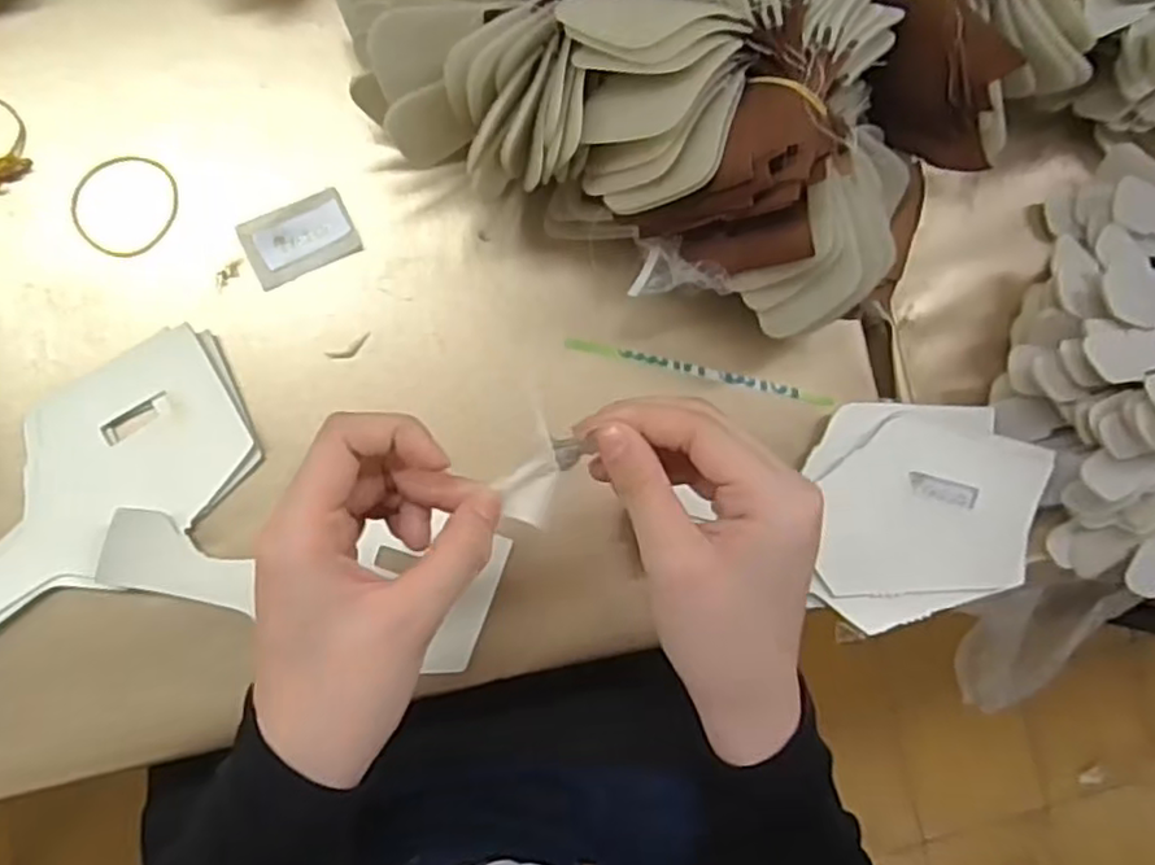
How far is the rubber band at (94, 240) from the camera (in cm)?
39.7
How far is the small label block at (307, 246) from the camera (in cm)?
40.4
